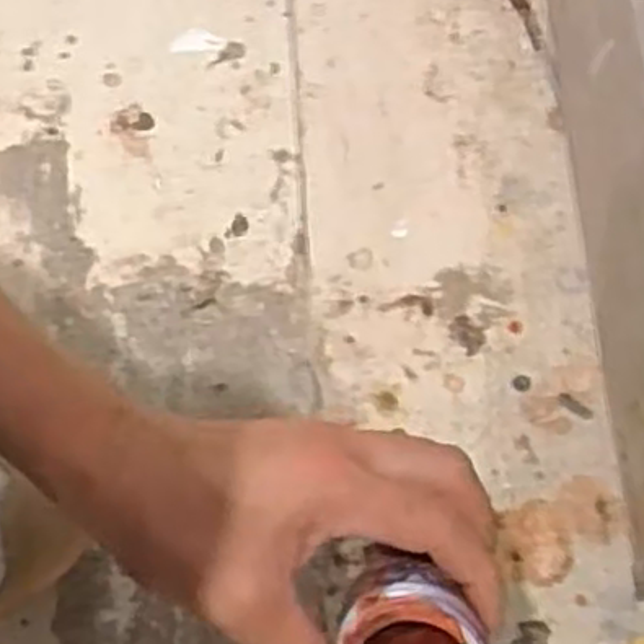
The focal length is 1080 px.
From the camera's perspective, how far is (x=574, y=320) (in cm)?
60.7

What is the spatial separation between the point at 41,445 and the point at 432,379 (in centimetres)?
26.8

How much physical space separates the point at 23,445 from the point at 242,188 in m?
0.29

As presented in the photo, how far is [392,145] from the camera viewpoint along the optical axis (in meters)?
0.65

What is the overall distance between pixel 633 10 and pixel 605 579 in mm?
283

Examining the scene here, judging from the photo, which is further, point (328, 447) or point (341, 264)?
point (341, 264)

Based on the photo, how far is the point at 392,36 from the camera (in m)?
0.68

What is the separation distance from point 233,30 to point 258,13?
0.02 m

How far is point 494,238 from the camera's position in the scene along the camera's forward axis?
0.62 m

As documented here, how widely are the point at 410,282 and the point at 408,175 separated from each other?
70mm

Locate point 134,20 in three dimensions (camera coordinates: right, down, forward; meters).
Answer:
(-0.120, -0.193, 0.681)

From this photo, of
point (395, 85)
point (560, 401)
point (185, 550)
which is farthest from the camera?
point (395, 85)

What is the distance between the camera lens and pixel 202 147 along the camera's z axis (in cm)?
64.9

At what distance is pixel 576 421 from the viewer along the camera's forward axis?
588 mm

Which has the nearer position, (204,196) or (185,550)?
(185,550)

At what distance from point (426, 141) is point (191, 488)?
1.103 feet

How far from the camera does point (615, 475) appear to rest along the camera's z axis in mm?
579

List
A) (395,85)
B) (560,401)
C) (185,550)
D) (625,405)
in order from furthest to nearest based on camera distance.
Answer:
1. (395,85)
2. (560,401)
3. (625,405)
4. (185,550)

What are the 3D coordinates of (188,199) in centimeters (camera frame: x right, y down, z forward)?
(-7.9, -7.3, 63.8)

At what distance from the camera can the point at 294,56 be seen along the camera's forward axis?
0.67 metres

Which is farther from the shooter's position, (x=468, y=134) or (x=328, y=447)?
(x=468, y=134)

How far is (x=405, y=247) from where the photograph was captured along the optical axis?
62.4 cm

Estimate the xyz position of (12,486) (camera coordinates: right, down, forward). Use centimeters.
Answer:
(-14.9, 7.9, 52.5)
